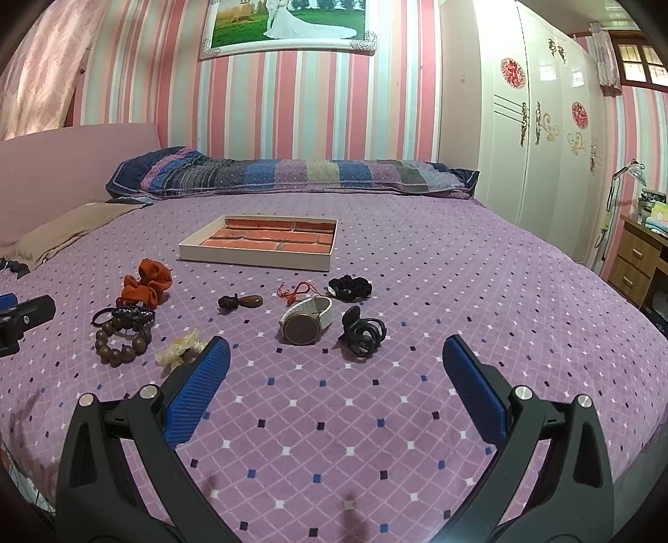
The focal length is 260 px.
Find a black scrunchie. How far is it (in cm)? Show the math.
Position in the image: (349, 289)
Edges: (334, 292), (370, 283)
Size in pixels = sqrt((370 - 334)**2 + (292 - 283)**2) = 37 px
Physical size ~ 5.8 cm
Distance = focal length * physical size / size in pixels = 260 * 5.8 / 37 = 40.8 cm
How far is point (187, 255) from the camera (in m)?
0.490
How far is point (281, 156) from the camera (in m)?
1.758
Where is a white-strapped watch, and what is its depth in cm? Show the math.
Position in the image: (307, 319)
Edges: (281, 333), (332, 312)
Size in pixels = sqrt((332 - 281)**2 + (333 - 312)**2) = 55 px
Physical size ~ 6.7 cm
Distance = focal length * physical size / size in pixels = 260 * 6.7 / 55 = 31.7 cm
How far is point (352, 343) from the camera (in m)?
0.277
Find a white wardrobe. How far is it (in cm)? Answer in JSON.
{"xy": [525, 110], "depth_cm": 105.9}
